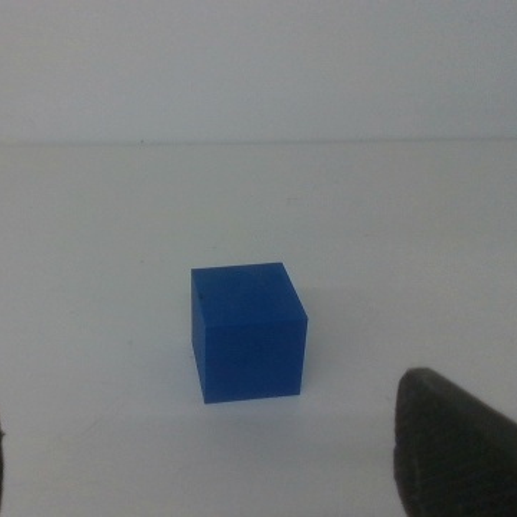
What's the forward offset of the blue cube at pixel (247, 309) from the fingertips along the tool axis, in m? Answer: approximately 0.186 m
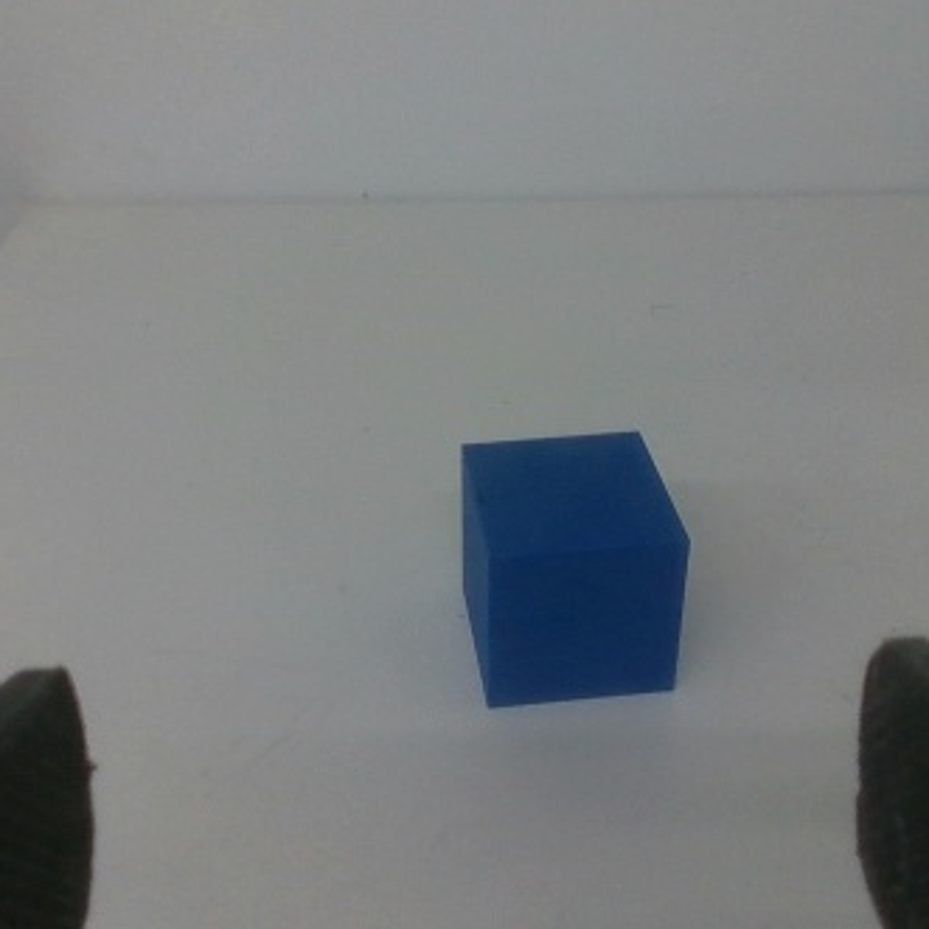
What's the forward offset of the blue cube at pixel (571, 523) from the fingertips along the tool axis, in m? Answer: approximately 0.185 m
